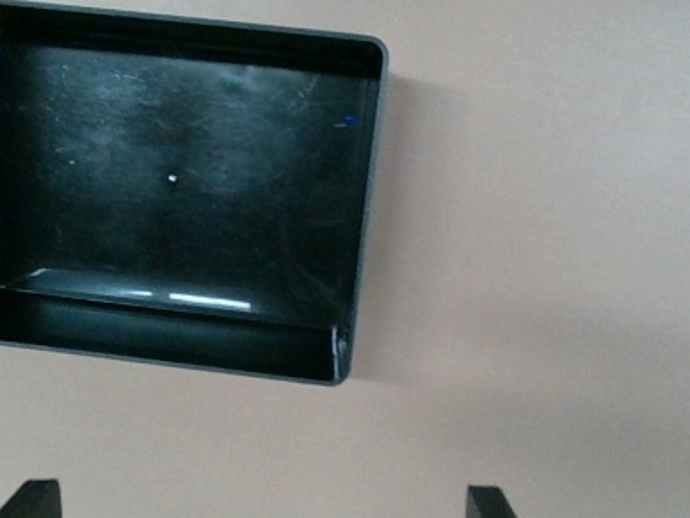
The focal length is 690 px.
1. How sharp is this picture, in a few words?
Slightly soft and grainy
2. What distance separates the box at column 152, row 196 from the camera? (in centimeters)
56.7
3. camera to the surface at column 9, row 50 distance pls
(in centimeters)
54.7
4. What's the camera's distance to the surface at column 689, row 242? (in centimeters)
56.5
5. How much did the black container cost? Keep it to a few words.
Can't tell from the photo
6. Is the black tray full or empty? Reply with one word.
Empty
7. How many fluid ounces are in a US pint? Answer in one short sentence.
A US pint contains 16 US fluid ounces.
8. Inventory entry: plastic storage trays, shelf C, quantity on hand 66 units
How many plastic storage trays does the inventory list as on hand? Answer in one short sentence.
The inventory lists 66 units on hand.
9. Depth comparison between the surface at column 550, row 113 and the surface at column 249, row 27: which is farther?
surface at column 550, row 113
